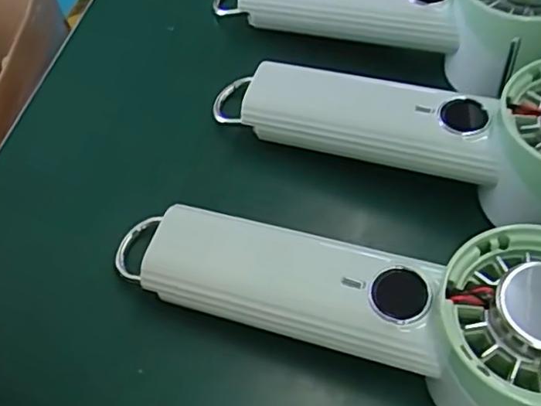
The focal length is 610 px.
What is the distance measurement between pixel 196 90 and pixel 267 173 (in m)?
0.057

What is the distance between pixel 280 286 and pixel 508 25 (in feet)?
0.511

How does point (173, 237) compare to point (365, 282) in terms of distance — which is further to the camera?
point (173, 237)

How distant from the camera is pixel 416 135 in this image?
26.3 centimetres

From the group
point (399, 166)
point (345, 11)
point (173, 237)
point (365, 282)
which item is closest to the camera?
point (365, 282)

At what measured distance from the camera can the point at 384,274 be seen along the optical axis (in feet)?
0.749

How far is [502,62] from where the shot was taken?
0.284 meters

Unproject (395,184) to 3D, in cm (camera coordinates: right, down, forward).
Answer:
(6.0, -0.9, 29.1)

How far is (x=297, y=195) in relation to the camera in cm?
31.3

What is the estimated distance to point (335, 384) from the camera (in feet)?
0.899

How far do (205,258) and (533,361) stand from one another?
124 mm

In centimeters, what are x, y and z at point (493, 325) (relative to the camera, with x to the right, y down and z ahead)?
(7.4, 4.1, 20.4)

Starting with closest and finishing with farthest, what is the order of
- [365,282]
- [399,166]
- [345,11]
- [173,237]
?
[365,282] → [173,237] → [399,166] → [345,11]

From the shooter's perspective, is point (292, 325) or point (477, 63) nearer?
point (292, 325)

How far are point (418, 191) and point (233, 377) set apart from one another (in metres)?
0.122

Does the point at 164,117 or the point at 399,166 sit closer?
the point at 399,166

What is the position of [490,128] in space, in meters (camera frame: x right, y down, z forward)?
(0.093, -0.031, 0.255)

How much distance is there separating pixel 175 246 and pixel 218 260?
2.0cm

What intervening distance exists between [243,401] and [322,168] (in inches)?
4.63

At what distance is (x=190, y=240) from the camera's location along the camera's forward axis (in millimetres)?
253

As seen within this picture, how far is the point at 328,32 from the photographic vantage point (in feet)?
1.080

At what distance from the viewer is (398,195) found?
0.963ft

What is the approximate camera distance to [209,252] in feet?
0.811
